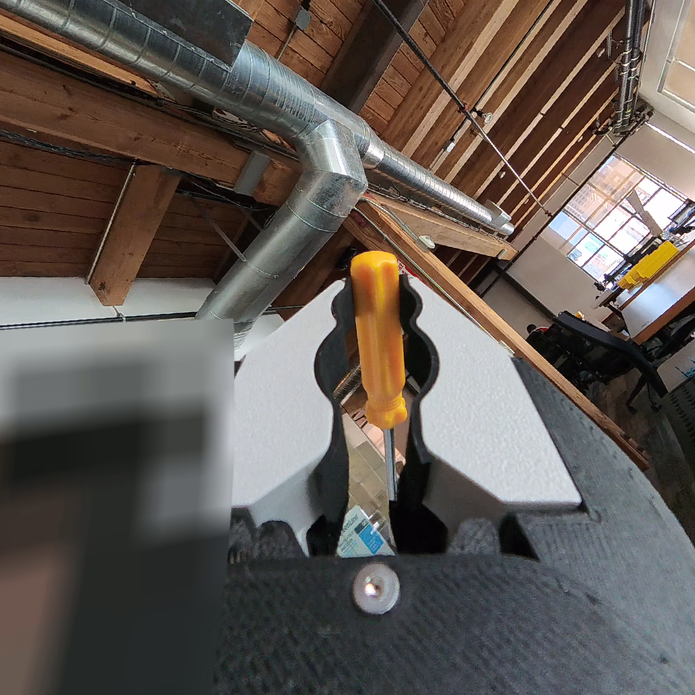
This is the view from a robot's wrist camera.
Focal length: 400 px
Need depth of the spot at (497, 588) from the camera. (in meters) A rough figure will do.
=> I'd estimate 0.05 m.
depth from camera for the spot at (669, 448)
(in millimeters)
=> Estimated at 2368 mm.
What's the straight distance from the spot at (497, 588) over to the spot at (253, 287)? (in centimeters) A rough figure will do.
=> Around 289 cm, point to point.
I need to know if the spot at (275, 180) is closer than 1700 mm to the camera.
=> no
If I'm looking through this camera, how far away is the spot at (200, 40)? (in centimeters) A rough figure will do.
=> 158 cm.
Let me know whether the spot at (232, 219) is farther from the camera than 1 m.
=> yes
